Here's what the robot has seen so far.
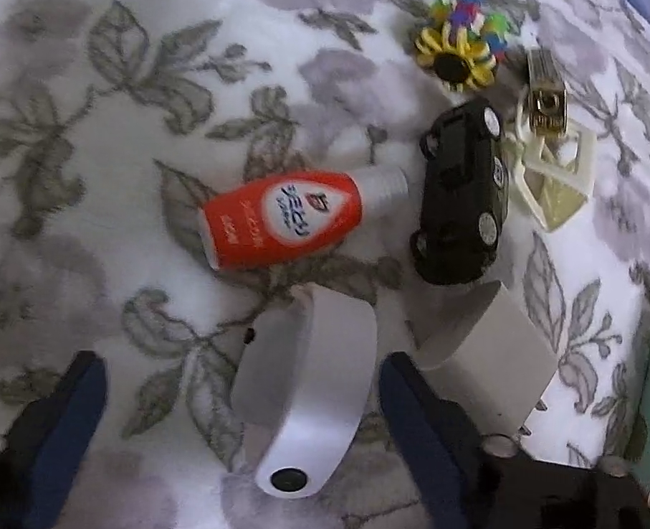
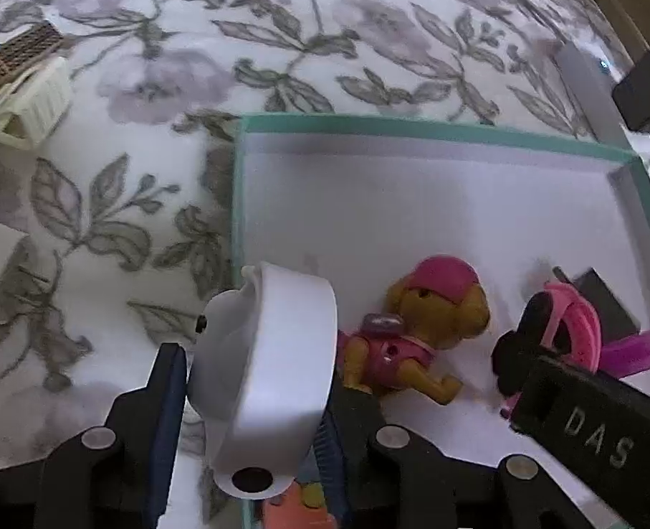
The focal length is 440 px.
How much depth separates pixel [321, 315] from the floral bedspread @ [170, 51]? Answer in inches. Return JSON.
{"estimate_in": 5.1}
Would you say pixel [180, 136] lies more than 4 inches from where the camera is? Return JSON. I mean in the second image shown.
{"estimate": true}
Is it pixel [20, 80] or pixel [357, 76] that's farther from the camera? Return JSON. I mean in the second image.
{"estimate": "pixel [357, 76]"}
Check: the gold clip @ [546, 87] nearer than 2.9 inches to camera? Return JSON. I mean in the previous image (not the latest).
{"estimate": false}
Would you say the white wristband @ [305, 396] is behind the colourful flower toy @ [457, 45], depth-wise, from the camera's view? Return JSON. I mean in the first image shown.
{"estimate": false}
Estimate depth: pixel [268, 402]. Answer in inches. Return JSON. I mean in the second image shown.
{"estimate_in": 3.5}
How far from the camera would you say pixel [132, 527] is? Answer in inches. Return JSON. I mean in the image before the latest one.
{"estimate_in": 4.7}
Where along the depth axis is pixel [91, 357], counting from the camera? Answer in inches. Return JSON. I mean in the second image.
{"estimate_in": 6.6}
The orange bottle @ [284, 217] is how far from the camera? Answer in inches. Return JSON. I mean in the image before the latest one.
{"estimate_in": 5.3}
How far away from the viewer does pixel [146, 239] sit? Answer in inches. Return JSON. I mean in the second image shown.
{"estimate_in": 7.5}
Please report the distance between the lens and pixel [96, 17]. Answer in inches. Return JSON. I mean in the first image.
{"estimate_in": 5.9}
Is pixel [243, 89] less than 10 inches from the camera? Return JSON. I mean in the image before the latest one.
{"estimate": true}
